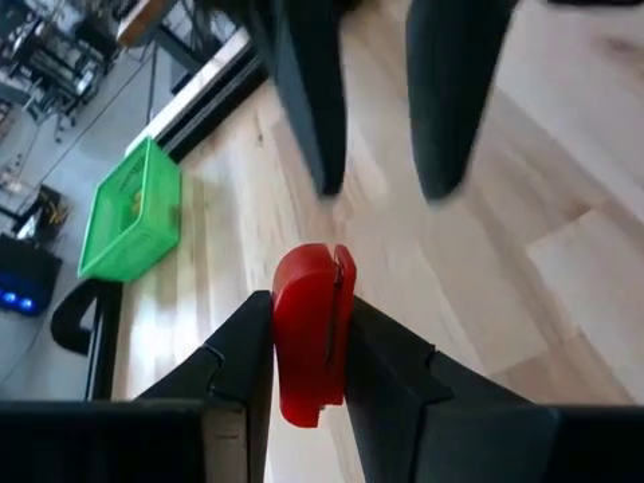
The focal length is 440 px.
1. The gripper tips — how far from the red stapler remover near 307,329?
1.9 cm.
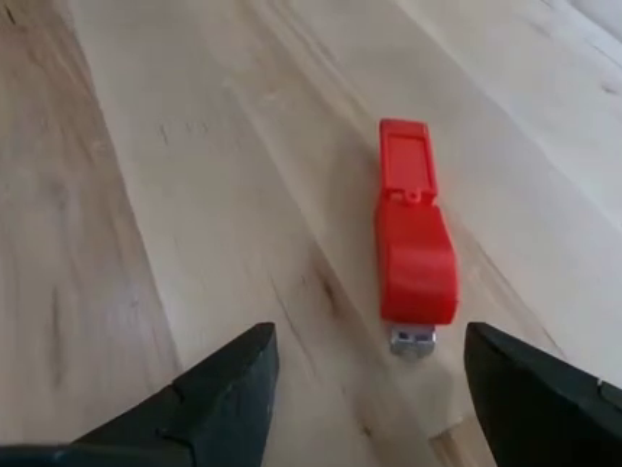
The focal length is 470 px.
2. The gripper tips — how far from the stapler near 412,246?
2.3 cm.
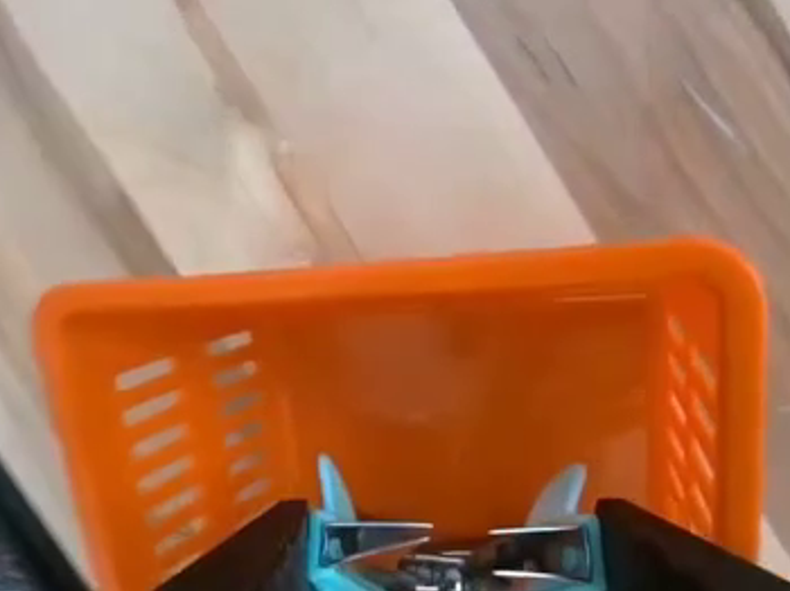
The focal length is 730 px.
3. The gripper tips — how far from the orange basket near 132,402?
6.4 cm.
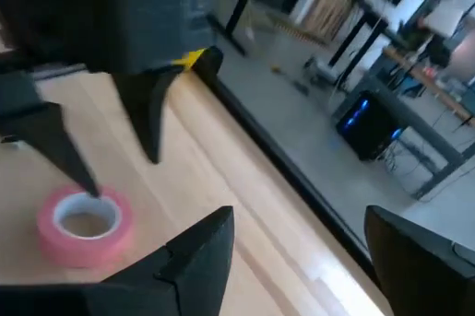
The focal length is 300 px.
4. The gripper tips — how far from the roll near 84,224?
21.2 cm.
